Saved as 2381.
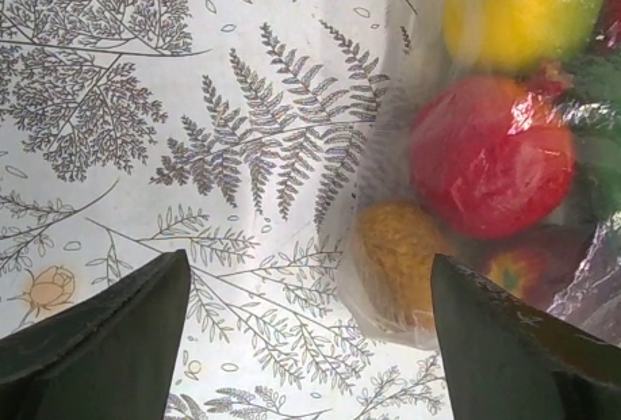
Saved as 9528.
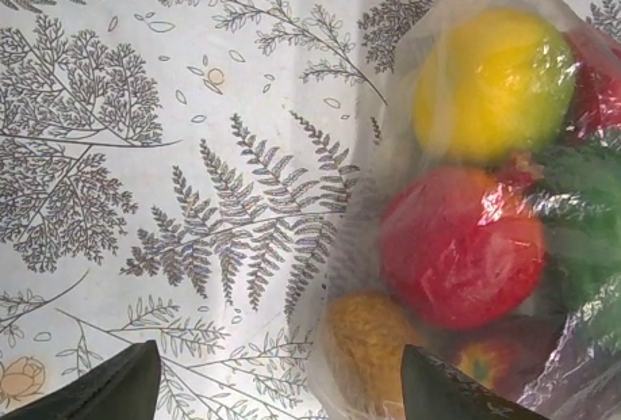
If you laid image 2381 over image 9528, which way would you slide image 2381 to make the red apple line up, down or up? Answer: Down.
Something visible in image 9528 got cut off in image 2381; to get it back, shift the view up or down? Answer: Up.
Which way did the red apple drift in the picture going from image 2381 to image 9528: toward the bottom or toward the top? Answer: Toward the bottom.
